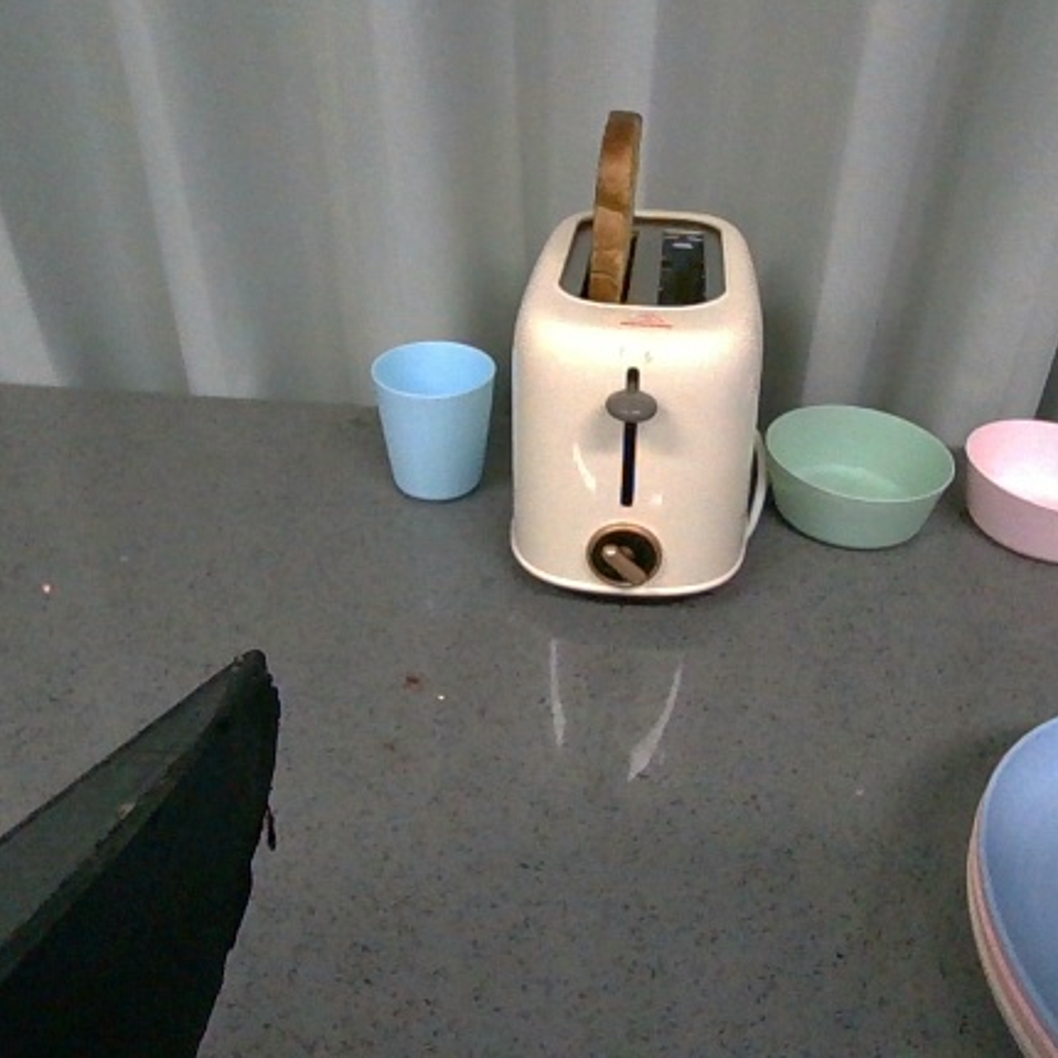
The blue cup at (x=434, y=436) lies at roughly 0.62 meters from the camera.
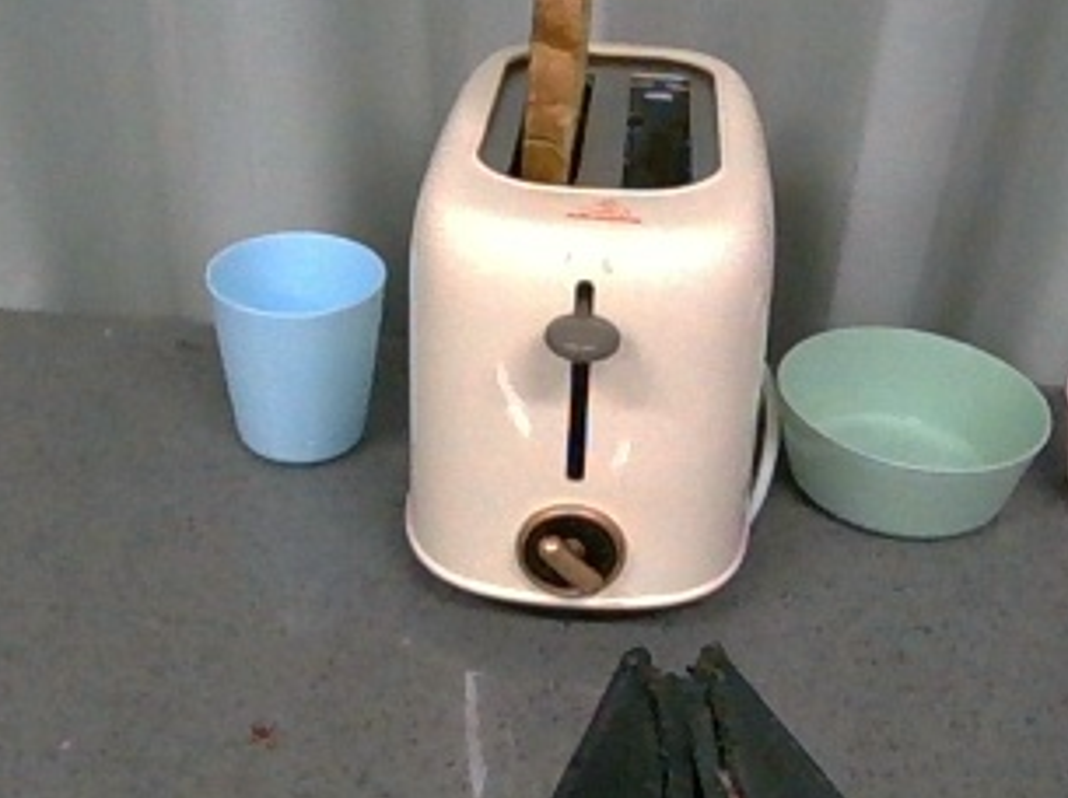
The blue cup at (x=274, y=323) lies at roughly 0.59 meters from the camera.
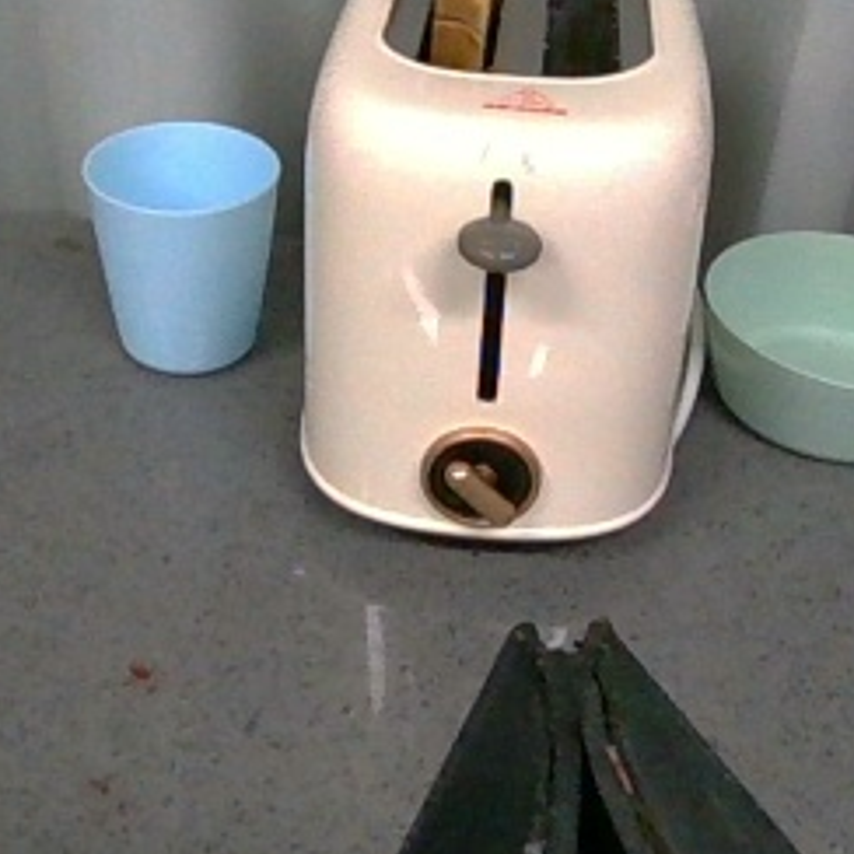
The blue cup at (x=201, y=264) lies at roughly 0.56 meters from the camera.
